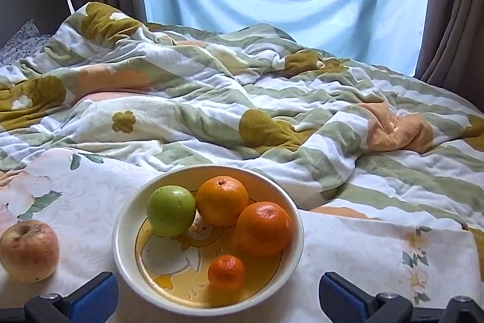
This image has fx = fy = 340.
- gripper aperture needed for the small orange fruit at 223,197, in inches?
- ~2.0 inches.
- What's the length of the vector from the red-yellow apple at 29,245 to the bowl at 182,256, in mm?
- ~164 millimetres.
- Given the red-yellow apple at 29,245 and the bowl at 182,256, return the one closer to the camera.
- The red-yellow apple.
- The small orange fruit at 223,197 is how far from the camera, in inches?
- ~14.3 inches.
